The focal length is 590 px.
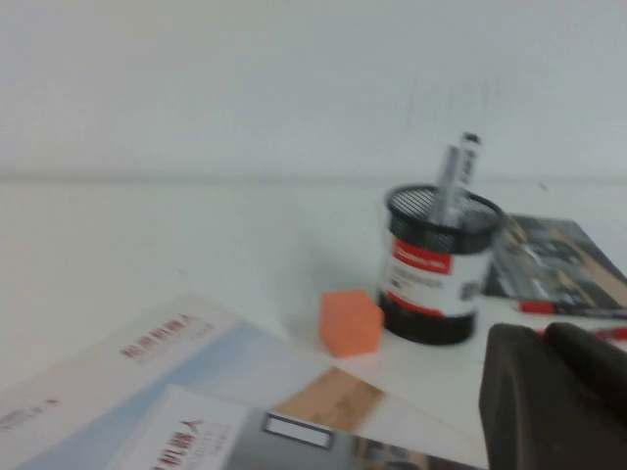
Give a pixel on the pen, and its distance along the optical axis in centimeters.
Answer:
(453, 176), 41.9 centimeters

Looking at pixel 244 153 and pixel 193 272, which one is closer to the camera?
pixel 193 272

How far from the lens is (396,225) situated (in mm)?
423

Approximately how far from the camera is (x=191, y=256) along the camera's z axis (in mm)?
560

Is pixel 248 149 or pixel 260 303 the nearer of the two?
pixel 260 303

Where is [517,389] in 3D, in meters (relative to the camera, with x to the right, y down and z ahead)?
(0.031, 0.022, 0.089)

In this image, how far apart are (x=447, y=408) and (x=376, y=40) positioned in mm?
447

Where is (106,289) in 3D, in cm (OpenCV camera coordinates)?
(-16.5, 3.8, 49.1)

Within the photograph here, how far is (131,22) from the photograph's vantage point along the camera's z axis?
24.87 inches

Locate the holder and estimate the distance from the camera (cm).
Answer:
(436, 269), 41.4 cm

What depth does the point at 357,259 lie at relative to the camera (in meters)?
0.573

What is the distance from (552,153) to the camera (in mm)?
786

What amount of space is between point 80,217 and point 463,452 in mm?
454

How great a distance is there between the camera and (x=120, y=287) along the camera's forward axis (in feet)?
1.628

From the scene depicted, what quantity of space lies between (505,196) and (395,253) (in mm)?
377

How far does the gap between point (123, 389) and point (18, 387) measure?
0.212ft

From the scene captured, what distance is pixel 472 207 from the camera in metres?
0.446

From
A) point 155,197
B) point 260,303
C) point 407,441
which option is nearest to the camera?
point 407,441

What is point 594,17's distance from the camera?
696 millimetres
